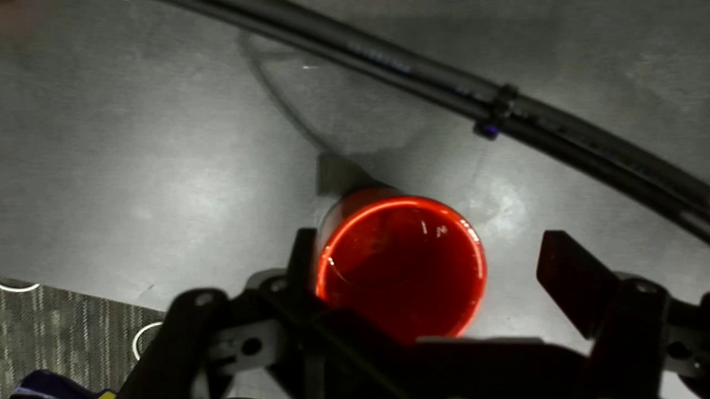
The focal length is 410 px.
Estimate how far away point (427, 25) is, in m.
0.273
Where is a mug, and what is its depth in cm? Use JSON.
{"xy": [405, 271], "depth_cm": 28.9}
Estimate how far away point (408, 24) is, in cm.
27.1
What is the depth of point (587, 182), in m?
0.303
